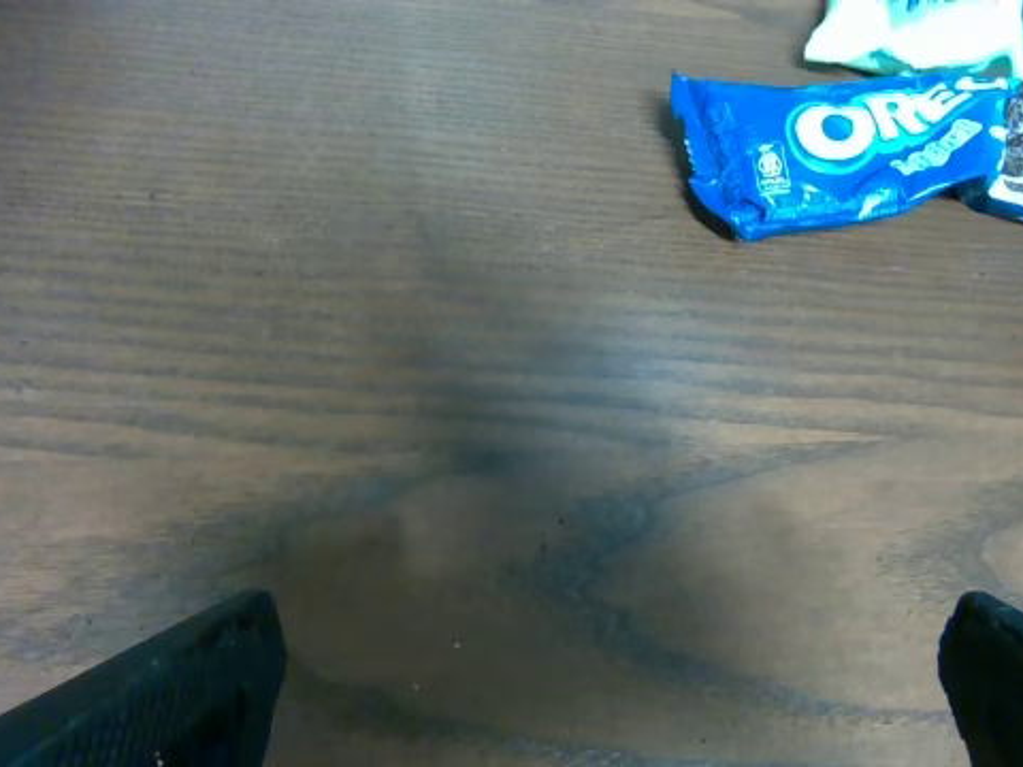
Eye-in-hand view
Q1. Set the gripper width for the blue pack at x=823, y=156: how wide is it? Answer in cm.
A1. 4.8

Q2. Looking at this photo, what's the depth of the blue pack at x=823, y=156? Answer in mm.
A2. 217

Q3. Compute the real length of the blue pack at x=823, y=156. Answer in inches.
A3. 4.2

